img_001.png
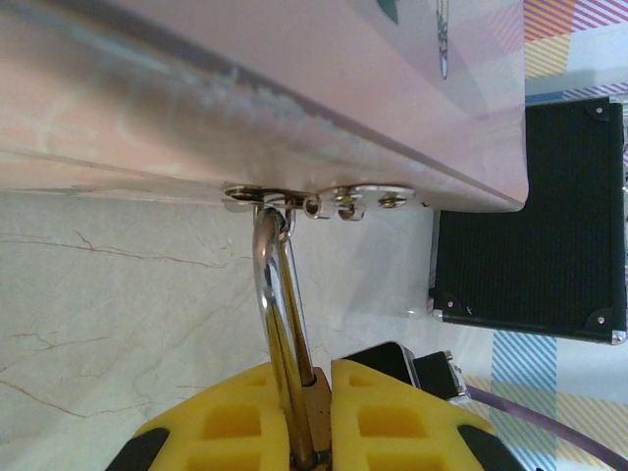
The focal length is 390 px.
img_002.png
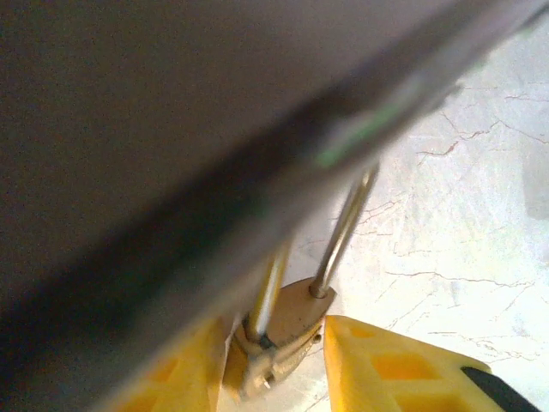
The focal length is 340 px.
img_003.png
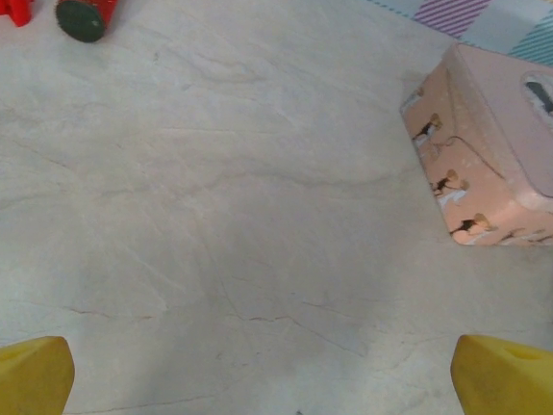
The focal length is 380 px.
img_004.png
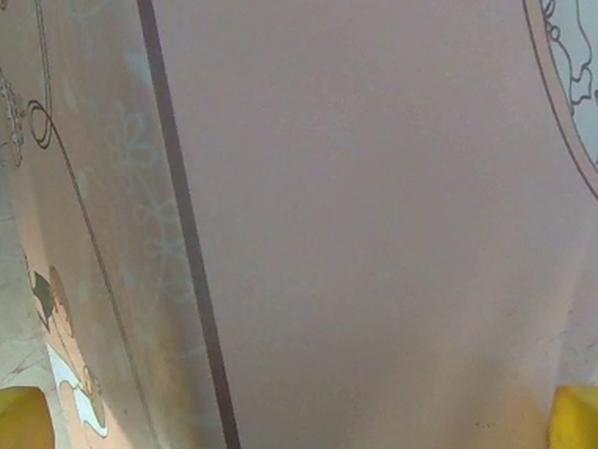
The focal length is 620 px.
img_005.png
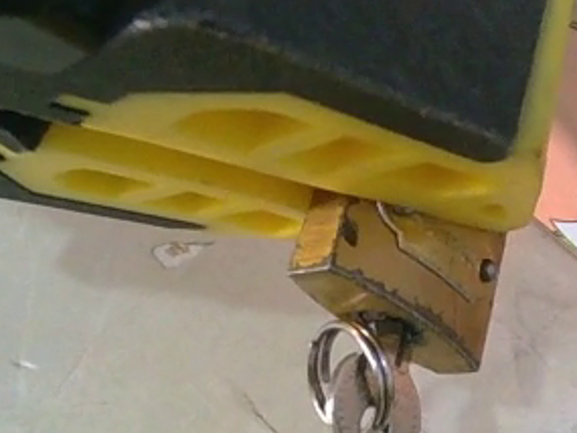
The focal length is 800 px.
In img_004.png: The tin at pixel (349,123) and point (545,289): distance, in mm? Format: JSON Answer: {"result_mm": 43}
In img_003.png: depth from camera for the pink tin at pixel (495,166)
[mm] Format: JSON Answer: {"result_mm": 314}
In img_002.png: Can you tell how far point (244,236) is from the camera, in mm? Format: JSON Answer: {"result_mm": 100}
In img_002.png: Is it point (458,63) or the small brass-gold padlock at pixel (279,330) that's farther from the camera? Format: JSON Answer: {"result": "point (458,63)"}
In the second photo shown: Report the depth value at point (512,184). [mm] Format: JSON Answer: {"result_mm": 173}
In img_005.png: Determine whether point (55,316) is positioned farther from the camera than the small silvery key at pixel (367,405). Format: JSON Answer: {"result": true}
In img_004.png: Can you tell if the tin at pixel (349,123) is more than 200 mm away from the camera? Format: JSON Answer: {"result": false}
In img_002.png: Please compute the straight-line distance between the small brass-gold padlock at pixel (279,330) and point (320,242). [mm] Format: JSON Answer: {"result_mm": 43}
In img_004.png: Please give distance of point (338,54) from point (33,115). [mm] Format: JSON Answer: {"result_mm": 48}
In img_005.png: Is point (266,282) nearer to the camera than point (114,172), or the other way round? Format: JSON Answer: {"result": "point (114,172)"}
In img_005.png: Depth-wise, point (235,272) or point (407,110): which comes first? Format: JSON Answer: {"result": "point (407,110)"}
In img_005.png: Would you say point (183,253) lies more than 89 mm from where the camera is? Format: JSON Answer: {"result": true}
